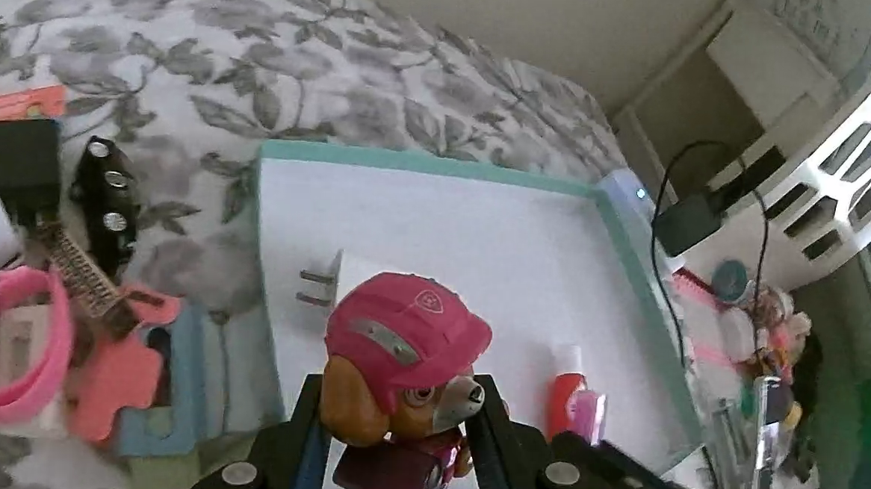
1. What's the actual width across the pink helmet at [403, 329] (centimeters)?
approximately 2.8 cm
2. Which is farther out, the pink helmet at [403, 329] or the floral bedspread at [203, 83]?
the floral bedspread
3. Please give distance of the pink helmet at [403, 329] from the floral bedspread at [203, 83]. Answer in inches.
approximately 10.1 in
